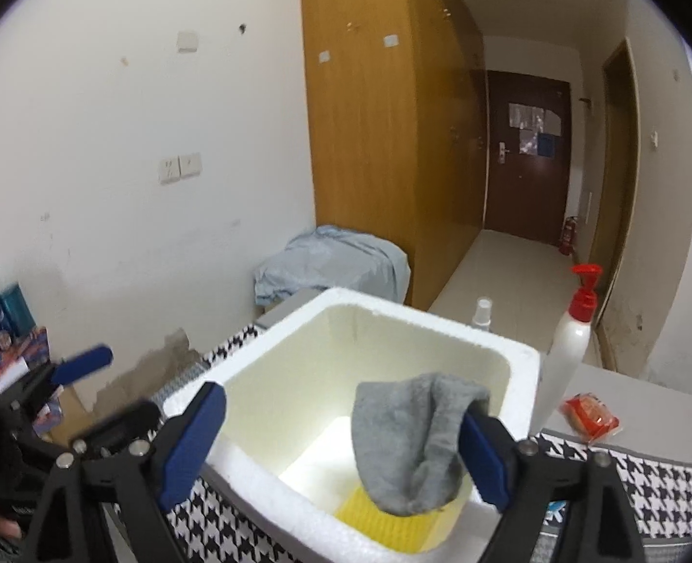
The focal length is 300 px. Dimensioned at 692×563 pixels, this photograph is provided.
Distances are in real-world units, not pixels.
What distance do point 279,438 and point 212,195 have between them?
3.506 feet

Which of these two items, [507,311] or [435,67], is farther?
[507,311]

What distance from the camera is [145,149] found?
0.766 meters

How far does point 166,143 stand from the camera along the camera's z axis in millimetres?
824

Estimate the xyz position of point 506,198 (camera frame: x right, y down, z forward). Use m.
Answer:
(1.933, -1.029, 3.117)

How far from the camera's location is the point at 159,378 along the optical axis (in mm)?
981

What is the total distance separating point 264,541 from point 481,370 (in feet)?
0.769

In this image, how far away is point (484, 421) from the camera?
0.083 m

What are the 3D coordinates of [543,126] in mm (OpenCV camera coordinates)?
(2247, -1799, 2488)

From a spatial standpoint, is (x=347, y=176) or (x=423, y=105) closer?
(x=423, y=105)

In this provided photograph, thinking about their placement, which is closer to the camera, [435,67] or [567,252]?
[435,67]

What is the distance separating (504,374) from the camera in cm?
16.3

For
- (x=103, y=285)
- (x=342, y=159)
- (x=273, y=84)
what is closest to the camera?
(x=103, y=285)

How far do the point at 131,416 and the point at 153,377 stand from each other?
3.687 ft

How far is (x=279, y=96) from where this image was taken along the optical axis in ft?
3.893

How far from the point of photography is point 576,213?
8.685ft

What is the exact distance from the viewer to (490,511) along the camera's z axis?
0.270 ft

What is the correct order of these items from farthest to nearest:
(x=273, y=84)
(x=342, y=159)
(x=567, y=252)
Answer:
(x=567, y=252) > (x=342, y=159) > (x=273, y=84)

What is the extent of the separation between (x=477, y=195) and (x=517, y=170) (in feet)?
2.630

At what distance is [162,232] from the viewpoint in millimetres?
909

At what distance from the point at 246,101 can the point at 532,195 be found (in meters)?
3.208

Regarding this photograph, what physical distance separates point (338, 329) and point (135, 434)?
0.174 m

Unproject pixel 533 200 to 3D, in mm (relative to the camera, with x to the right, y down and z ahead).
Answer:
(2222, -994, 2926)
